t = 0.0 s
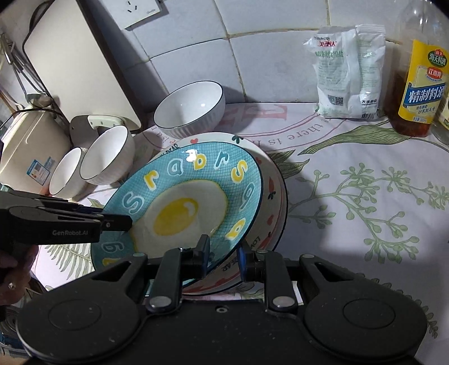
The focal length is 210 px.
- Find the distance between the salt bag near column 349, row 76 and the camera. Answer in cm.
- 20.4 cm
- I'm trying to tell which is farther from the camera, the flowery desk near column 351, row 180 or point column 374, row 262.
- the flowery desk near column 351, row 180
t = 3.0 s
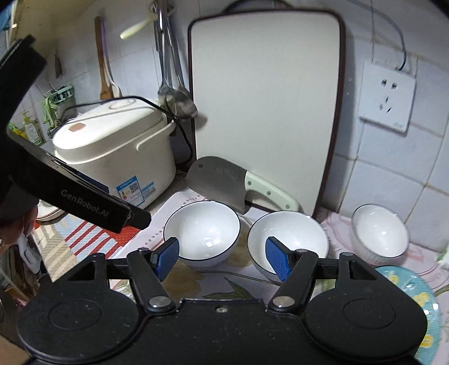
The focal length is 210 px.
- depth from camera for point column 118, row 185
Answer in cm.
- 34.5 cm
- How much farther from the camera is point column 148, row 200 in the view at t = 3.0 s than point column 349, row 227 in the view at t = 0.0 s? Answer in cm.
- 22.1 cm
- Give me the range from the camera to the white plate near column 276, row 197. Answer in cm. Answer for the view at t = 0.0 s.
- 19.9 cm
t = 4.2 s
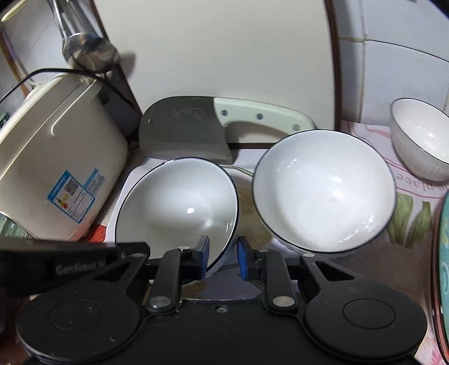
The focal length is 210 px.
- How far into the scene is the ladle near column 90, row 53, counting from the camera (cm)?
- 18.3 cm
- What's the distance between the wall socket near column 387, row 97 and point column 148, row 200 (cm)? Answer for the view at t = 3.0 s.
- 47.1 cm
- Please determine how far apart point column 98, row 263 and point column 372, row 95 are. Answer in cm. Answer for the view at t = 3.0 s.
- 35.5 cm
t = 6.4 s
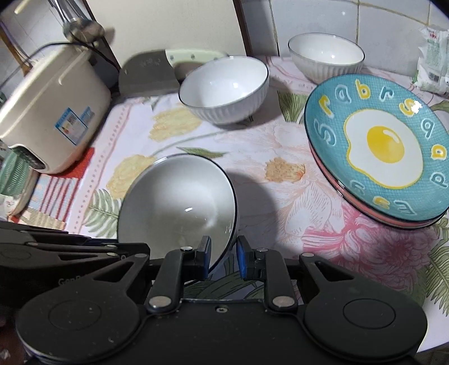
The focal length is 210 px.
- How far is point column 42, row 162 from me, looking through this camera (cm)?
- 29.5 cm
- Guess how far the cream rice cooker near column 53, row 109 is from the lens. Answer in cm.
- 25.5 cm
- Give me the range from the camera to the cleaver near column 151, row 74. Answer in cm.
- 33.0 cm
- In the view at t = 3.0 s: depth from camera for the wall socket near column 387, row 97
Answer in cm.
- 20.5 cm
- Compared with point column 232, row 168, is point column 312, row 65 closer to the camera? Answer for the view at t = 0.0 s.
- no
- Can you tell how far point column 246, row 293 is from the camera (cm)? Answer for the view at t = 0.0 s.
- 19.9 cm
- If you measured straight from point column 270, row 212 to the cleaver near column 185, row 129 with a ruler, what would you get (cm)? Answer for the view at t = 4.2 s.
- 16.0 cm
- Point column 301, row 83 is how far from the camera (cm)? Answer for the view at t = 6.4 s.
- 27.4 cm
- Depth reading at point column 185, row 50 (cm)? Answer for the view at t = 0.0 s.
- 27.7 cm
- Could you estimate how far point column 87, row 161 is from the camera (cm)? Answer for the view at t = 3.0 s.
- 28.9 cm
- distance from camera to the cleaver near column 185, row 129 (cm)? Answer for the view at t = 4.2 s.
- 25.7 cm
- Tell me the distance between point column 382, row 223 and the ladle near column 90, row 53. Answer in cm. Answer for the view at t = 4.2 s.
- 35.2 cm
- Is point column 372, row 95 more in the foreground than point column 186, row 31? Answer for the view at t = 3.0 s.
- yes
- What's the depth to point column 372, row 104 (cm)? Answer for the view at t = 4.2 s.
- 20.8 cm
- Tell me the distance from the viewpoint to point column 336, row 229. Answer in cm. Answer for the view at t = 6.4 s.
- 17.8 cm
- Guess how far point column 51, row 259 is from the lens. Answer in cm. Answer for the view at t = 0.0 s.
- 31.9 cm
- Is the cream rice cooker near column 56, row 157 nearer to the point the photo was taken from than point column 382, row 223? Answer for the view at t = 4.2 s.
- no
